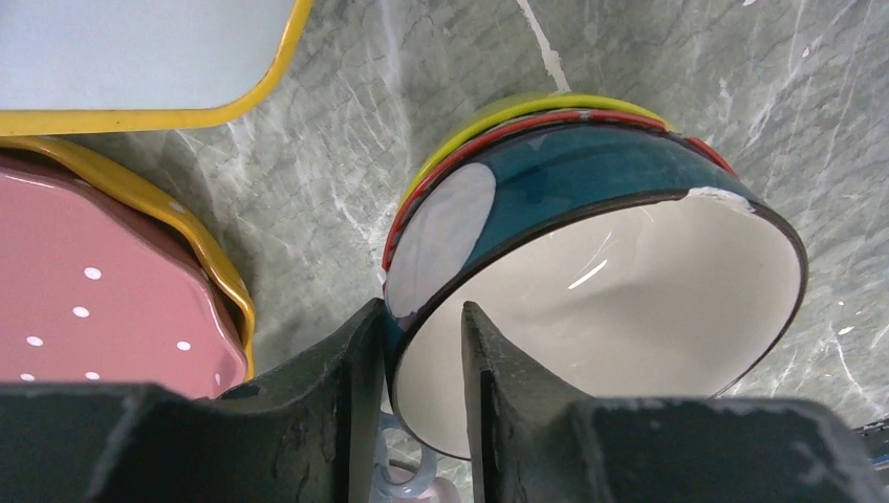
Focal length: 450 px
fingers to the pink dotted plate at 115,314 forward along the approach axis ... 0.026 m
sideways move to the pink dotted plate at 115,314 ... 0.144 m left
